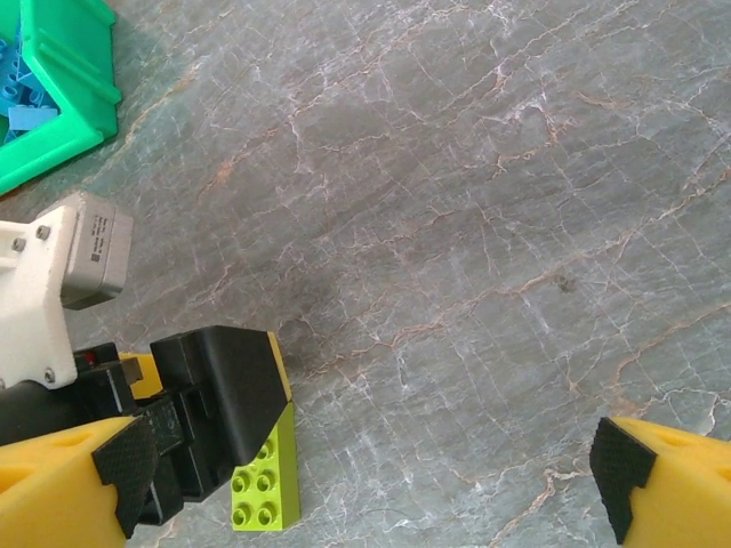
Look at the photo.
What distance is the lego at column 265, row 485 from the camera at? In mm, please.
around 237 mm

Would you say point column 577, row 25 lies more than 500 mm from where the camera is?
no

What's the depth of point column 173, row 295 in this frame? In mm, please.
around 315 mm

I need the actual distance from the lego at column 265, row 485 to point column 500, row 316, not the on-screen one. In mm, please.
around 154 mm

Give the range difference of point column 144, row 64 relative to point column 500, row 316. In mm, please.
around 151 mm

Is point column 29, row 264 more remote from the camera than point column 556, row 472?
no

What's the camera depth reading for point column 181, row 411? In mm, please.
around 169 mm

